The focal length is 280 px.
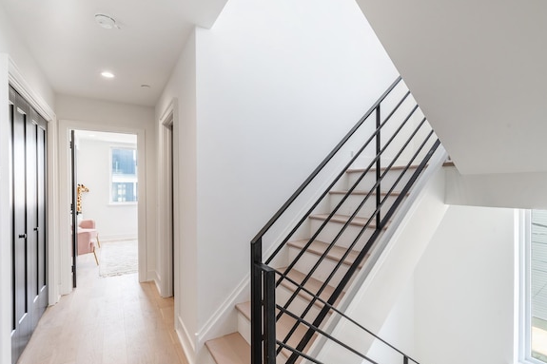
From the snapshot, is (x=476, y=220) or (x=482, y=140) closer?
(x=482, y=140)

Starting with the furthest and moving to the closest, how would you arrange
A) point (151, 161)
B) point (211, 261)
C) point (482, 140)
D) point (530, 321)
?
point (151, 161) > point (530, 321) > point (211, 261) > point (482, 140)

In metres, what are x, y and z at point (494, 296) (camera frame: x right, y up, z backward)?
(2.18, -1.13, -2.66)

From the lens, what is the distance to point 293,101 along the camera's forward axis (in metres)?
2.49

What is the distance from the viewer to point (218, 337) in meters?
2.11

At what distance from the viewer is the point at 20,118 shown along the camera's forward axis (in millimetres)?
2337

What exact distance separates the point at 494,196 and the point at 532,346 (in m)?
2.07

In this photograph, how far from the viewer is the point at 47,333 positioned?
8.79 feet

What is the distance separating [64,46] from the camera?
244 centimetres

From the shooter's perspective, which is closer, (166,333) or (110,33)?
(110,33)

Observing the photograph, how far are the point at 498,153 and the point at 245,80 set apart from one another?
69.2 inches

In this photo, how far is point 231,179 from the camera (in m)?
2.20

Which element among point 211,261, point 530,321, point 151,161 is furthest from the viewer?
point 151,161

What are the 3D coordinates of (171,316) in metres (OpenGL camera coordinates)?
(-1.07, -1.42, -2.99)

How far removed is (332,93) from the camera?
269cm

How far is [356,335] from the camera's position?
1492mm

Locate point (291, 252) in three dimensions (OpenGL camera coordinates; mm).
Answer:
(162, -620, -2450)

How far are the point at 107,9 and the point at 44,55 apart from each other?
3.77 ft

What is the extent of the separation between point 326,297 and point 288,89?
1713mm

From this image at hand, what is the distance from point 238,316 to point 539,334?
2791 mm

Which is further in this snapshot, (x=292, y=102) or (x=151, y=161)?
(x=151, y=161)

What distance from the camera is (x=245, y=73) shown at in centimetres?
227

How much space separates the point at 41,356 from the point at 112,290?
4.78ft
